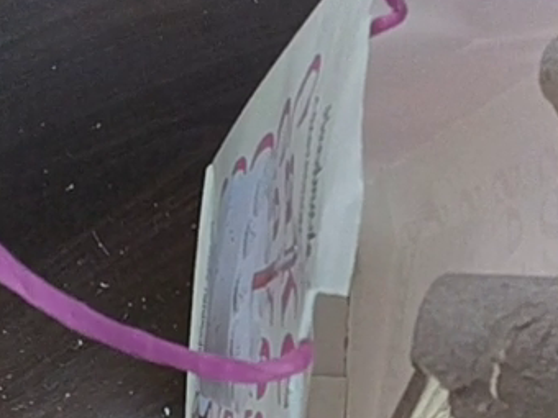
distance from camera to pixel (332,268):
11.5 cm
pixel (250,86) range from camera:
41.5 cm
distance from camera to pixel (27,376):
31.6 cm
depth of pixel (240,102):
41.0 cm
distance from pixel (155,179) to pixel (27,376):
15.6 cm
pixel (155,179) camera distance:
37.5 cm
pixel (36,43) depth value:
37.7 cm
